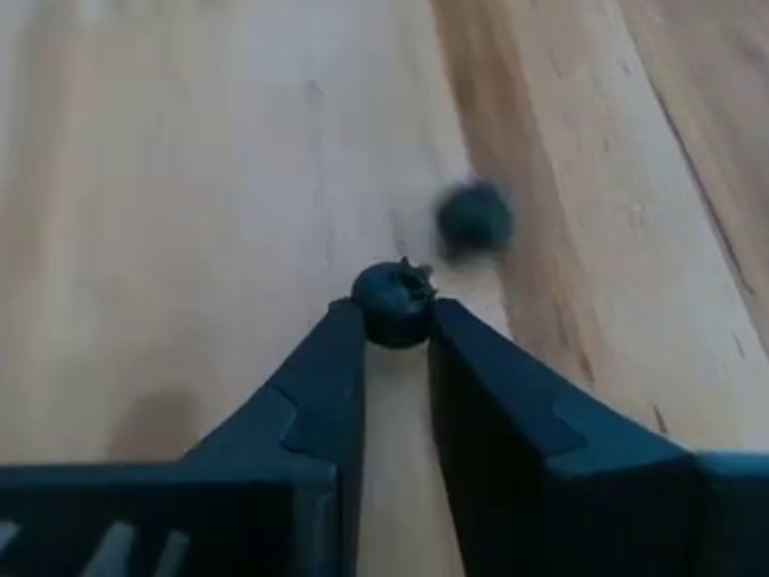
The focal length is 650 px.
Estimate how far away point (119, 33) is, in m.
0.156
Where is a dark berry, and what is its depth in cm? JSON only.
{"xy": [391, 303], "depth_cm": 10.6}
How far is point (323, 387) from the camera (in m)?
0.074
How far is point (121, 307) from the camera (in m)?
0.123
